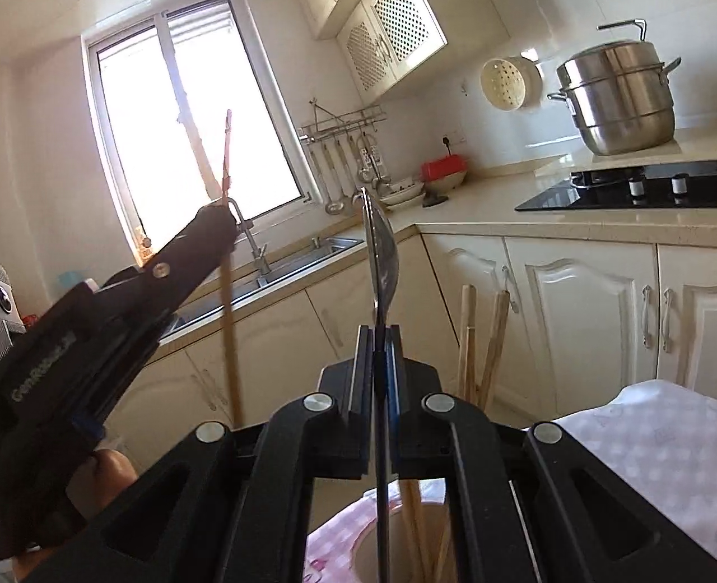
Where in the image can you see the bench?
(712, 469)

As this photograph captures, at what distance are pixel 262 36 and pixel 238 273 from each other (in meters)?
1.19

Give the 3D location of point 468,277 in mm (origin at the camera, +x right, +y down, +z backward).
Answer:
(335, -40, -1020)

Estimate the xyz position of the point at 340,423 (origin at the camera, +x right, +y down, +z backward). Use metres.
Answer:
(-0.005, 0.032, -0.080)

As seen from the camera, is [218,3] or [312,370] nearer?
[312,370]

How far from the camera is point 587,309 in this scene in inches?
24.78

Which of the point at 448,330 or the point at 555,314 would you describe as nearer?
the point at 555,314

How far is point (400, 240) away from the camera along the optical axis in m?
1.14

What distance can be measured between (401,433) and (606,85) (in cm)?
80.2

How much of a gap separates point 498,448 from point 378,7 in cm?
152.6

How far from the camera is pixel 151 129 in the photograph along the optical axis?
1.35 m

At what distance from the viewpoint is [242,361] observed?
1020mm

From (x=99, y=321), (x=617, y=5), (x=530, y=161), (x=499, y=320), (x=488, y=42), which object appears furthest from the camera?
(x=530, y=161)

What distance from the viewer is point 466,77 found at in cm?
126.4

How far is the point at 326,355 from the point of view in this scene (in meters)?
1.12

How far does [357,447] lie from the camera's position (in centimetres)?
7.5

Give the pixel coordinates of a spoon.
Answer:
[381,262]

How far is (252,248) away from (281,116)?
0.70 metres

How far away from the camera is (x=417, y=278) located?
1181 mm
